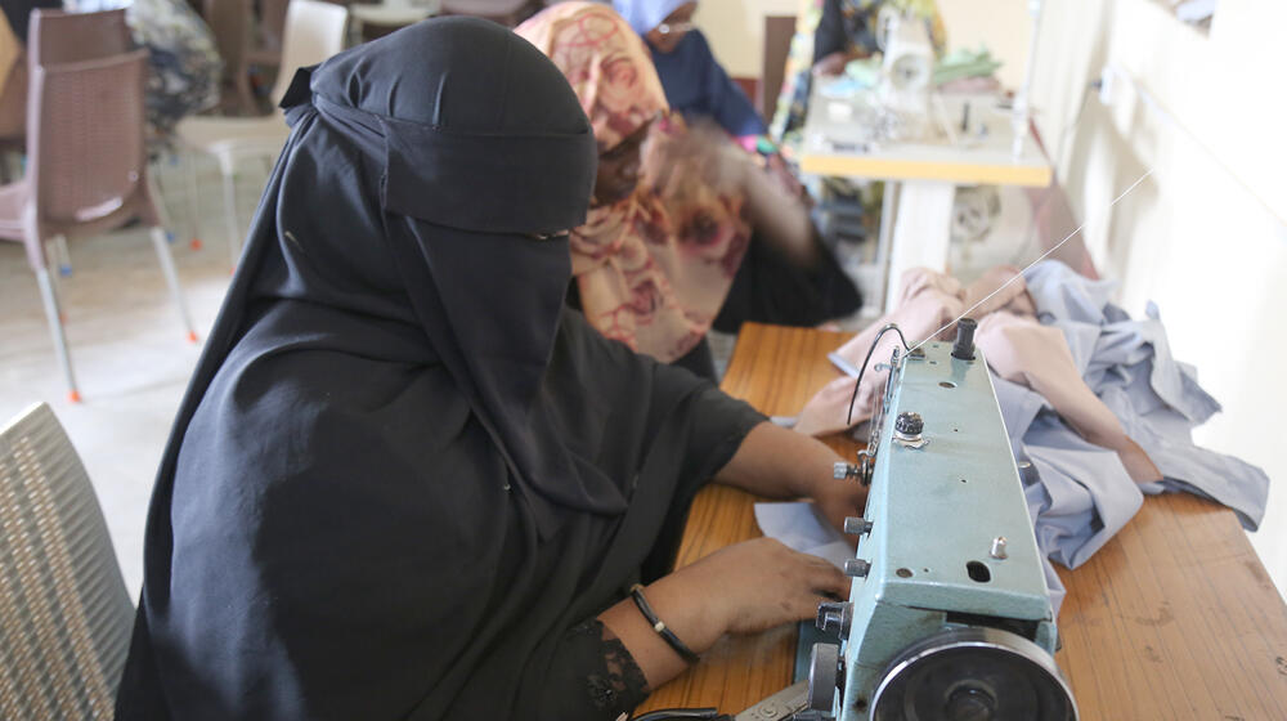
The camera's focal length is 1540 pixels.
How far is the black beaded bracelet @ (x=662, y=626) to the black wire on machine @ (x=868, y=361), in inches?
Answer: 11.2 inches
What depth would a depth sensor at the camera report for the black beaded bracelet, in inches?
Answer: 43.3 inches
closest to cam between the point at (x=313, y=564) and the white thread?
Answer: The point at (x=313, y=564)
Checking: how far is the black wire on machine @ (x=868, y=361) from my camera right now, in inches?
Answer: 48.4 inches
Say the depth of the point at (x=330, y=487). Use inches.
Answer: 41.1 inches
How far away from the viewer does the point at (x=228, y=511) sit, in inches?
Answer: 40.3 inches
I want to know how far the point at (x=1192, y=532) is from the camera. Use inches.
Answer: 47.0 inches
